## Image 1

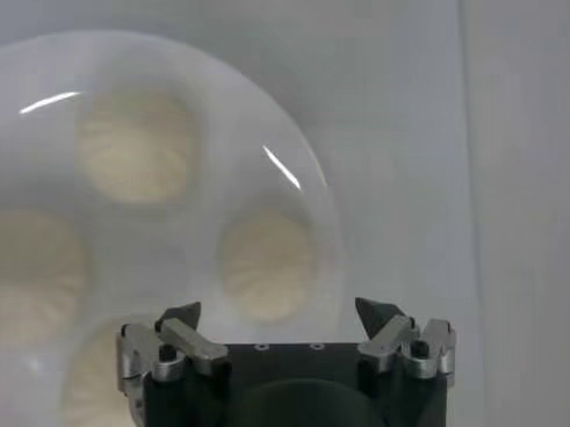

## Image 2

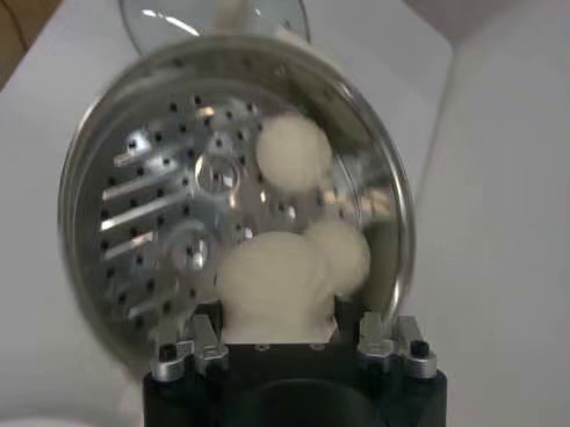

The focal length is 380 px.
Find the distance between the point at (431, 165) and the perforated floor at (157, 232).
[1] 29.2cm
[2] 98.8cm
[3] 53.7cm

3

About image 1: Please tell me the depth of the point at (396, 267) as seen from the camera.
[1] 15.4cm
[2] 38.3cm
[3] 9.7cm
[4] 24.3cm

2

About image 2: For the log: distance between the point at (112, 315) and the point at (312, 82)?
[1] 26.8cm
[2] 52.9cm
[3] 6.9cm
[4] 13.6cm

1

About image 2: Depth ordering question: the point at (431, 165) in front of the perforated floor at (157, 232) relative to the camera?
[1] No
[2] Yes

1

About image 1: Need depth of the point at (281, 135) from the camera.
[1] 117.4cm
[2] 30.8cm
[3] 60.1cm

2

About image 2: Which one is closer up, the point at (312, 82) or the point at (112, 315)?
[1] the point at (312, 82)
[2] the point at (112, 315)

2

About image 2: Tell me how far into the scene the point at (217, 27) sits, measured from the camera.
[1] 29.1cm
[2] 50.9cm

2

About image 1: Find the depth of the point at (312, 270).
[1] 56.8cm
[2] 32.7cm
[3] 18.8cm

2

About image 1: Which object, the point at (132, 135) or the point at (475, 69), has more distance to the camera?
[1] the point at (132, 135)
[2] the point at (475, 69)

2

